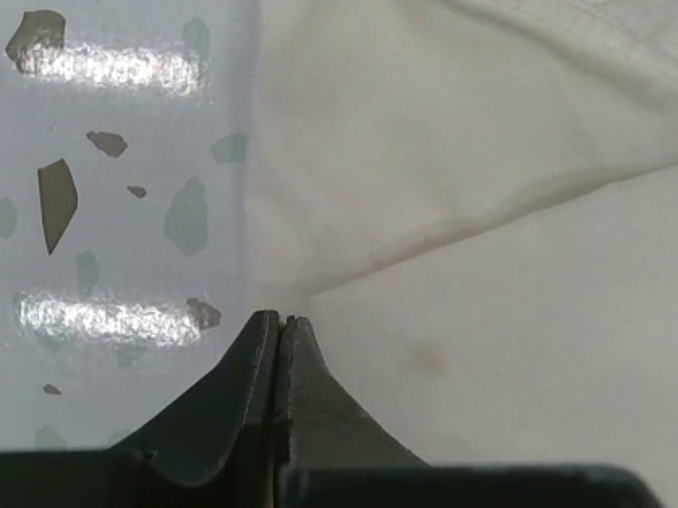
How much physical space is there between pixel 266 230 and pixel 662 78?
11.7cm

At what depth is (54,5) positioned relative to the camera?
0.164 m

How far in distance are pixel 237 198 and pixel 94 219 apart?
0.136 ft

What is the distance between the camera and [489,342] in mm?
190

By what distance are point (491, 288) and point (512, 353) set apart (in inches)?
0.83

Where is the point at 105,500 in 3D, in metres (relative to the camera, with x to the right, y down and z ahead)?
(-0.012, 0.013, 0.033)

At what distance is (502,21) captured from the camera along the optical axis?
16.7cm

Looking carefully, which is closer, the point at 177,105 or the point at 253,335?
the point at 253,335

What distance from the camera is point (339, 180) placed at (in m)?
0.177

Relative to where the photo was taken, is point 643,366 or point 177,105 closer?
point 177,105

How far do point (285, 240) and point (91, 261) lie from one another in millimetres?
57

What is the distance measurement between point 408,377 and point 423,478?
16.0 cm

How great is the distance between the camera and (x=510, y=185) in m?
0.179

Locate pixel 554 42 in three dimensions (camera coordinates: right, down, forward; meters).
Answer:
(0.058, -0.057, 0.169)

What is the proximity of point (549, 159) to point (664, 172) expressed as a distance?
0.033 meters

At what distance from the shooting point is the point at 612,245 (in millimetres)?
184

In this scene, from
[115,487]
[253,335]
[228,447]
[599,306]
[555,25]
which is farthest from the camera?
[599,306]

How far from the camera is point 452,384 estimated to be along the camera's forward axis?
0.632 feet

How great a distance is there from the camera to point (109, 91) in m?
0.170

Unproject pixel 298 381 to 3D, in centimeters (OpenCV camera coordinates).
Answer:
(-0.7, 2.0, 10.1)

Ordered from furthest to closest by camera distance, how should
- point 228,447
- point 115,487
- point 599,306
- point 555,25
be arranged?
point 599,306
point 555,25
point 228,447
point 115,487

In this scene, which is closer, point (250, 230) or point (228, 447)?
point (228, 447)

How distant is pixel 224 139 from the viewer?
0.175 metres
